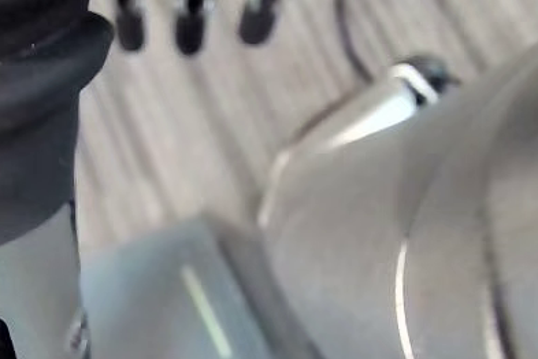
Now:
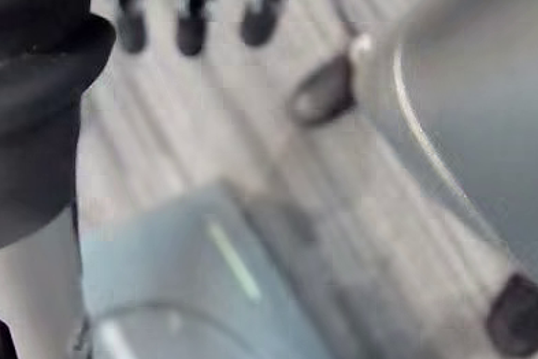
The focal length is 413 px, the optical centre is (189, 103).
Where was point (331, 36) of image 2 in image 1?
[340, 71]
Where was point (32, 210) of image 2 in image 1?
on the gripper
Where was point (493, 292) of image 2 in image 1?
out of view
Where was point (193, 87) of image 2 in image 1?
[185, 107]
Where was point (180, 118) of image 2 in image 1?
[166, 139]
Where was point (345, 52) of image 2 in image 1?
[352, 90]
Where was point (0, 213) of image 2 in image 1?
on the gripper
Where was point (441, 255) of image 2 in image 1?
hidden
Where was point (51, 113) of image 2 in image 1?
on the gripper
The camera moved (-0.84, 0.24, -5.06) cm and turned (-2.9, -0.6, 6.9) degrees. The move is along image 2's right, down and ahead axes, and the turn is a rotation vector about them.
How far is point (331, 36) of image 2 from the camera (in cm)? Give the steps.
Match in image 1: (340, 71)
Lens distortion: small
With the camera's turn undone = (340, 71) rotated by (2.9, 0.6, -6.9) degrees = (340, 31)
Parallax in x = 340 − 331 = 9 px, too small to triangulate
Depth by eye ≈ 59.8 cm
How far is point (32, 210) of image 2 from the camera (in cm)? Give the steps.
Match in image 1: it moves with the camera, so can't triangulate
Depth by eye ≈ 6.5 cm
